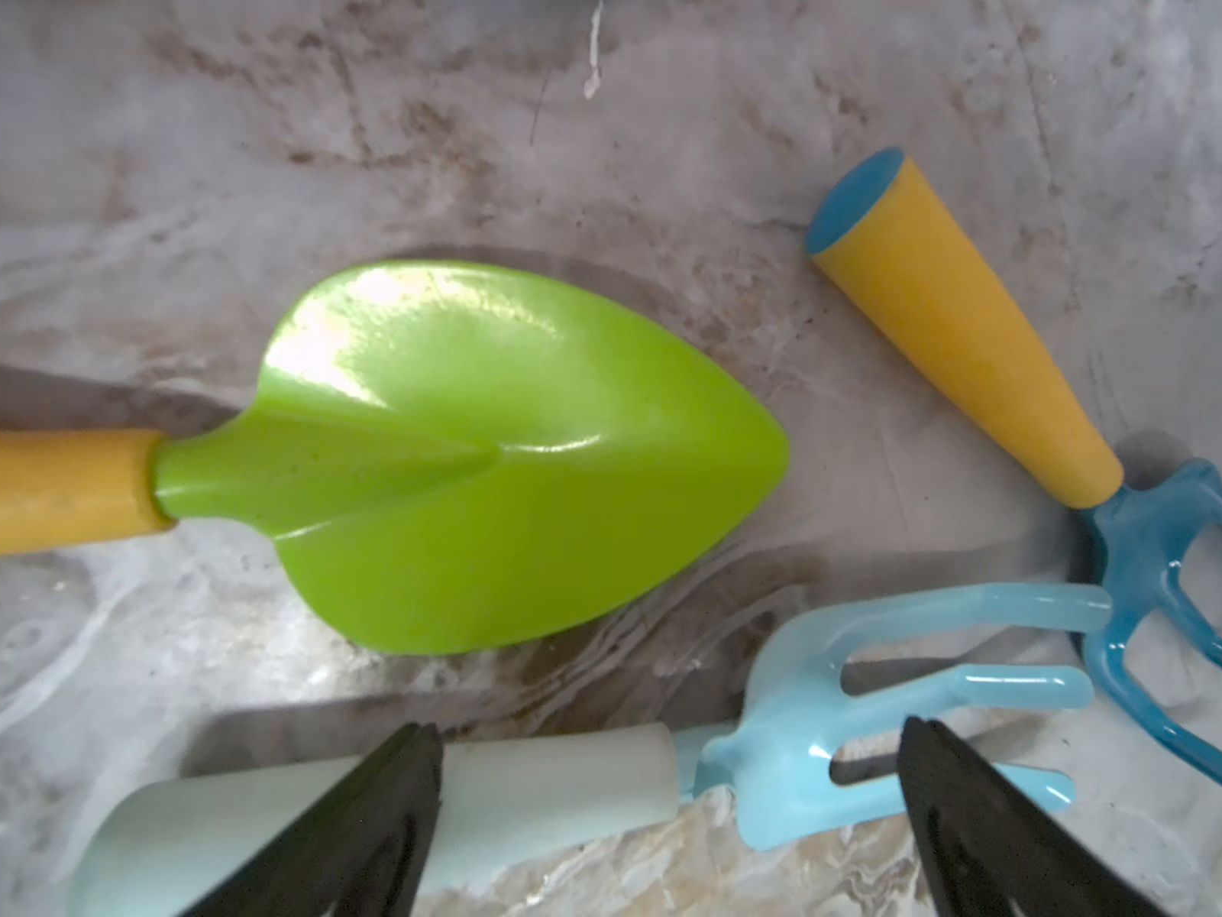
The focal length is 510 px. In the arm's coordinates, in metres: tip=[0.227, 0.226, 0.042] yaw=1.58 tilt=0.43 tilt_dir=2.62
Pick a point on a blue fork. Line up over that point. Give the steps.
Blue fork: at (1142, 540)
Where the gripper would land: (649, 664)
Gap right in the picture ≈ 0.144 m
Gap up in the picture ≈ 0.023 m
Picture right, in the arm's axes = (cos(yaw), sin(yaw)) = (cos(1.58), sin(1.58)) = (-0.009, 1.000)
Picture up, in the arm's axes = (-sin(yaw), cos(yaw)) = (-1.000, -0.009)
Move = gap right × picture right + gap up × picture up = 0.144 × (-0.009, 1.000) + 0.023 × (-1.000, -0.009) = (-0.024, 0.144) m
Goal = tip + move = (0.227, 0.226) + (-0.024, 0.144) = (0.203, 0.370) m
Distance to move = √((-0.024)² + 0.144²) = 0.146 m
Lined up to begin with (within 0.02 m)? 0.146 ≥ 0.02, so no
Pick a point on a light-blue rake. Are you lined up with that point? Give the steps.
Light-blue rake: at (809, 739)
Where the gripper would land: (649, 664)
Gap right in the picture ≈ 0.039 m
Gap up in the picture ≈ -0.018 m
Picture right, in the arm's axes = (cos(yaw), sin(yaw)) = (cos(1.58), sin(1.58)) = (-0.009, 1.000)
Picture up, in the arm's axes = (-sin(yaw), cos(yaw)) = (-1.000, -0.009)
Move = gap right × picture right + gap up × picture up = 0.039 × (-0.009, 1.000) + (-0.018) × (-1.000, -0.009) = (0.018, 0.039) m
Goal = tip + move = (0.227, 0.226) + (0.018, 0.039) = (0.245, 0.265) m
Distance to move = √(0.018² + 0.039²) = 0.043 m
Lined up (within 0.02 m)? 0.043 ≥ 0.02, so no
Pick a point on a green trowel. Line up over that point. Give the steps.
Green trowel: at (470, 460)
Where the gripper would land: (649, 664)
Gap right in the picture ≈ -0.039 m
Gap up in the picture ≈ 0.048 m
Picture right, in the arm's axes = (cos(yaw), sin(yaw)) = (cos(1.58), sin(1.58)) = (-0.009, 1.000)
Picture up, in the arm's axes = (-sin(yaw), cos(yaw)) = (-1.000, -0.009)
Move = gap right × picture right + gap up × picture up = -0.039 × (-0.009, 1.000) + 0.048 × (-1.000, -0.009) = (-0.048, -0.039) m
Goal = tip + move = (0.227, 0.226) + (-0.048, -0.039) = (0.179, 0.187) m
Distance to move = √((-0.048)² + (-0.039)²) = 0.062 m
Lined up to begin with (within 0.02 m)? 0.062 ≥ 0.02, so no
